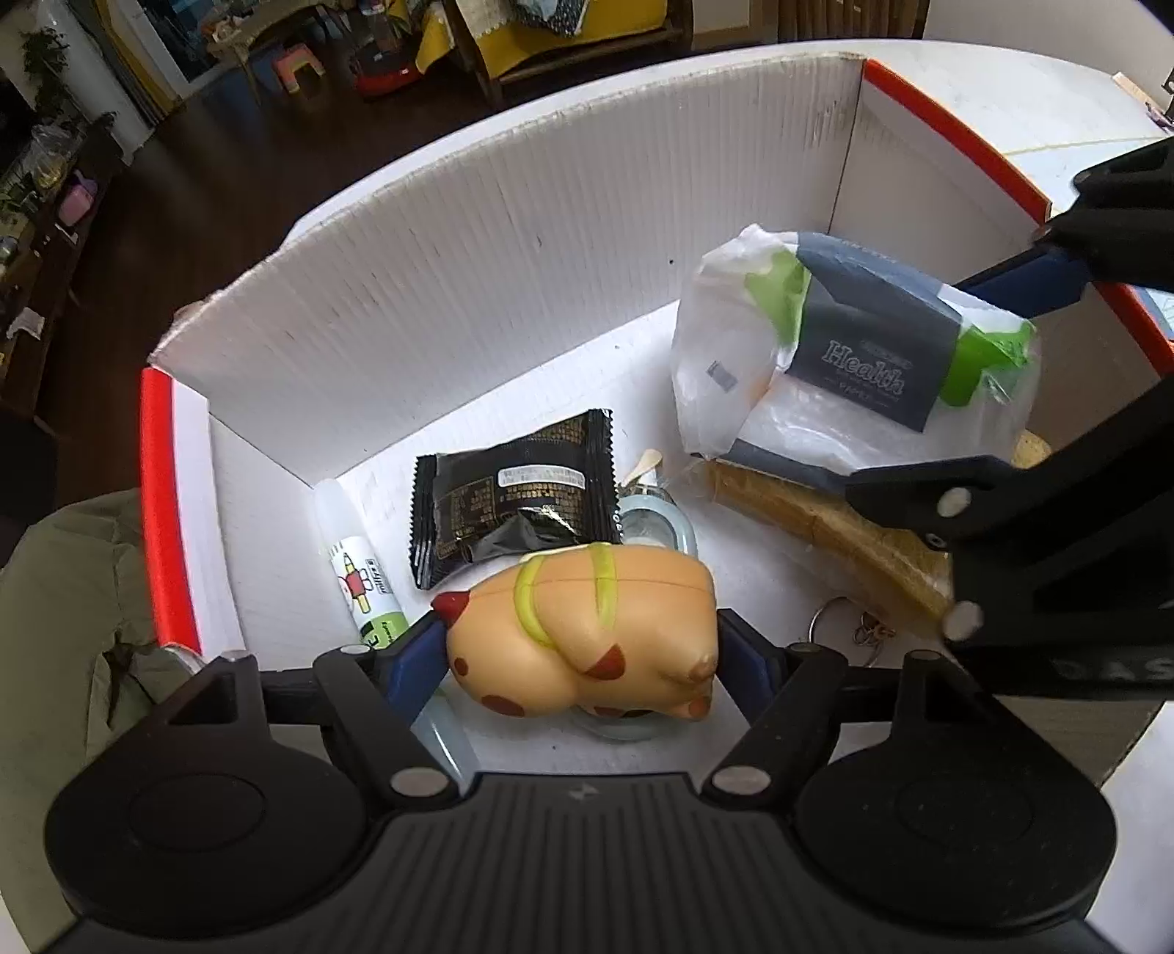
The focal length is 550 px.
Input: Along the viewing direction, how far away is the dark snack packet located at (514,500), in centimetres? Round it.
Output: approximately 18 cm
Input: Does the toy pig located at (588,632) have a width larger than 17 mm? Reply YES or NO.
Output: YES
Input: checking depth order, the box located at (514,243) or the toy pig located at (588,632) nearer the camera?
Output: the toy pig
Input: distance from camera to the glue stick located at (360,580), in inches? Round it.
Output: approximately 7 in
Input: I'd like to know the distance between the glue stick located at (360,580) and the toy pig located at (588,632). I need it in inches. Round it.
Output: approximately 4 in
